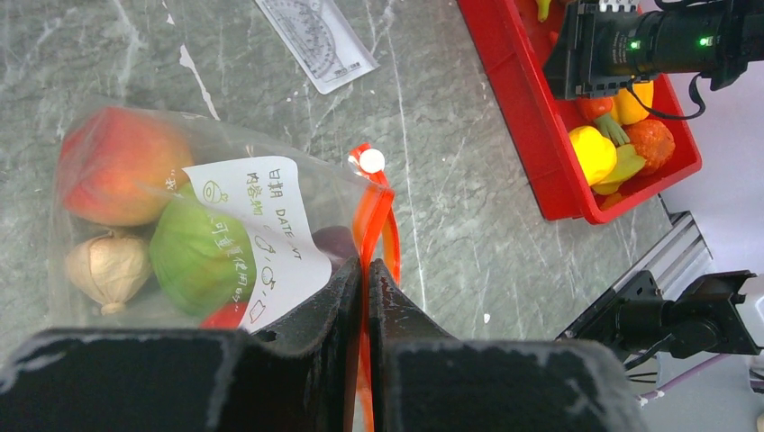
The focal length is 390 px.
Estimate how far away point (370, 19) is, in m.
0.433
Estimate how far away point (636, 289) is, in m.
0.540
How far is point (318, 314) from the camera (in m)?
0.089
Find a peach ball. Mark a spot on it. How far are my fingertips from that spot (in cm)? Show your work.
Where the fingertips would meet: at (365, 264), depth: about 14.9 cm
Peach ball: at (112, 175), depth: about 23.0 cm
Forward = object depth - fingertip depth = 23.0 - 14.9 = 8.1 cm
Right of the fingertips: about -15.5 cm
Down from the fingertips: about -4.3 cm
Straight-line distance = sqrt(forward^2 + right^2 + down^2) = sqrt(8.1^2 + (-15.5)^2 + (-4.3)^2) = 18.0 cm
